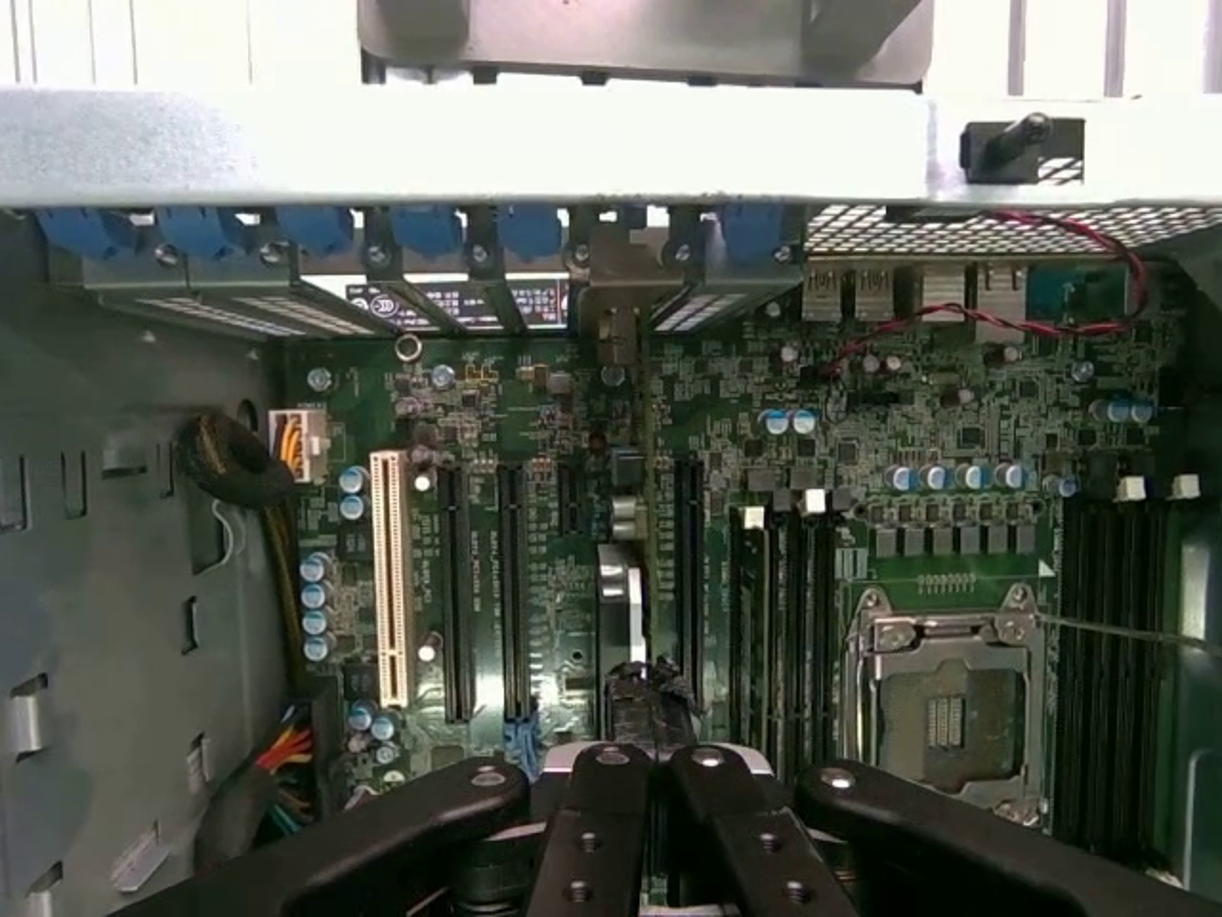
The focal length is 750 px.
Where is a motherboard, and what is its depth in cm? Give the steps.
Position in the image: (846, 535)
Edges: (298, 514), (1097, 553)
Apparent span = √((1097 − 298)² + (553 − 514)²) = 800 px
Physical span ≈ 28.7 cm
Distance = focal length × physical span ÷ apparent span = 750 × 28.7 ÷ 800 = 26.9 cm
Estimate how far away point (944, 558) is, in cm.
27.2
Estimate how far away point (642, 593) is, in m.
0.200
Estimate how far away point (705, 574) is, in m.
0.267
